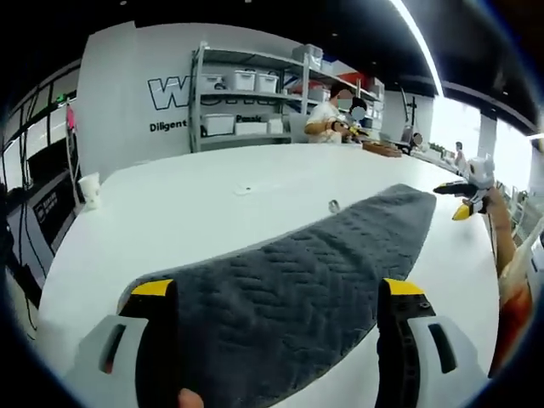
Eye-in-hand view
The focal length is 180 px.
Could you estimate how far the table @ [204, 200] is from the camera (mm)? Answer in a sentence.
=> The table @ [204, 200] lies at roughly 366 mm from the camera.
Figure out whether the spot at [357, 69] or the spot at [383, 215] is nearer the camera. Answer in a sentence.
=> The spot at [383, 215] and the spot at [357, 69] differ in depth, and the closer of them is the spot at [383, 215].
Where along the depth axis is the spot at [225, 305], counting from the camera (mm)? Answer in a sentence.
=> Measured from the camera, the spot at [225, 305] is 147 mm away.
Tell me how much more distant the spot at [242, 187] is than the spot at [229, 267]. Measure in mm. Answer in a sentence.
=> Subtracting the depth of the spot at [229, 267] from that of the spot at [242, 187] gives 242 mm.
